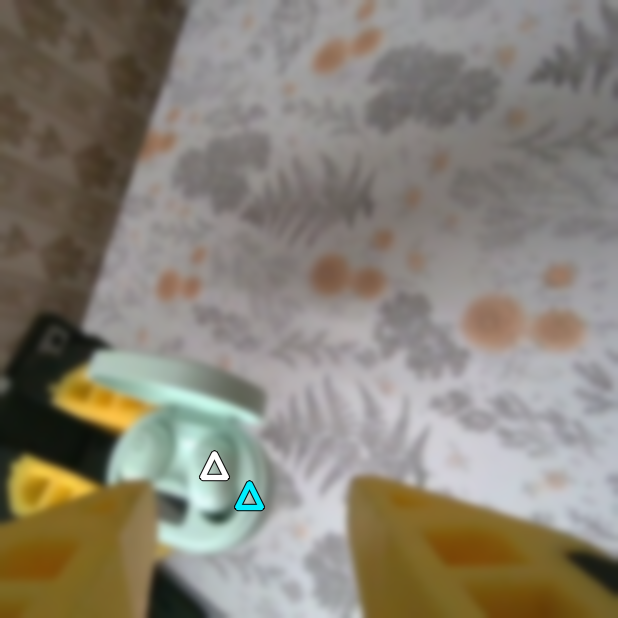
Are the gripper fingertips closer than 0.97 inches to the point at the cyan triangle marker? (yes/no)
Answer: no
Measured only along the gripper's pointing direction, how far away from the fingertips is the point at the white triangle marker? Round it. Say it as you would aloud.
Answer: two inches
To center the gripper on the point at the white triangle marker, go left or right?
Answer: left
